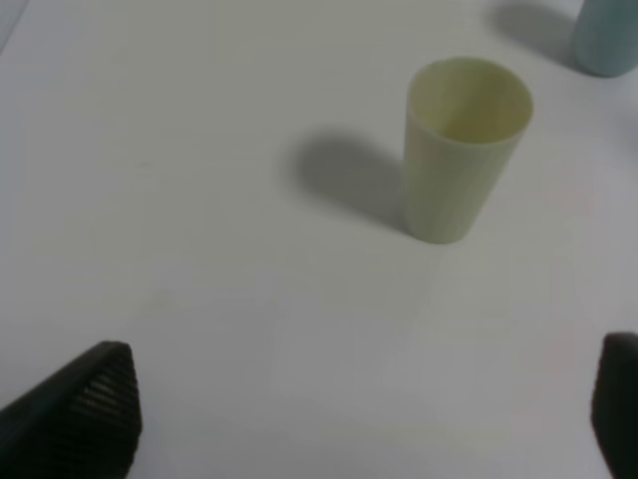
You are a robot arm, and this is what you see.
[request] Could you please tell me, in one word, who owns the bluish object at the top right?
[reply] Unknown
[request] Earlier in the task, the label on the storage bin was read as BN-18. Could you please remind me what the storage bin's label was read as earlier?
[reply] The storage bin's label was read as BN-18.
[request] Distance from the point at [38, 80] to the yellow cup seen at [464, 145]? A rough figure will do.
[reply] Approx. 13 in.
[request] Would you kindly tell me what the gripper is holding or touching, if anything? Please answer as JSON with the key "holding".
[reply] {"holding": null}
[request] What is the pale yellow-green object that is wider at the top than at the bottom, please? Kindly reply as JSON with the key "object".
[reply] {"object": "cup"}
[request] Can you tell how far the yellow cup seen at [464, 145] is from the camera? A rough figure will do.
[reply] Approx. 11 in.
